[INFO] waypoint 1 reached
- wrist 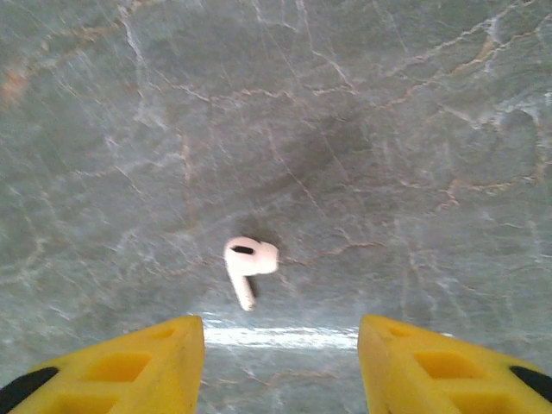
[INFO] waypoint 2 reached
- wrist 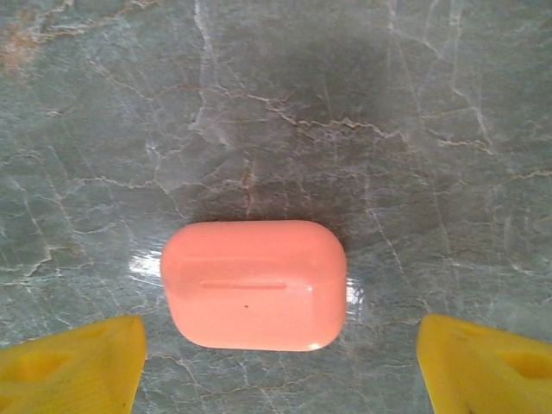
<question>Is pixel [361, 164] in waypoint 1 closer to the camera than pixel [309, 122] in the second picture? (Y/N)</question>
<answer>N</answer>
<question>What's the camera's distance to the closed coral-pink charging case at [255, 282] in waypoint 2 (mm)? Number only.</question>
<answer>99</answer>
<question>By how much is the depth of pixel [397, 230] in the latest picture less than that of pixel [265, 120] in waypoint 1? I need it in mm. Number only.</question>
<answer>25</answer>
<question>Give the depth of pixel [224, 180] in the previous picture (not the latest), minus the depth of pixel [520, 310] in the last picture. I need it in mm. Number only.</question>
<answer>29</answer>
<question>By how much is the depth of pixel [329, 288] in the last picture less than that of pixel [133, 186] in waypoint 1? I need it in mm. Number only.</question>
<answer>49</answer>
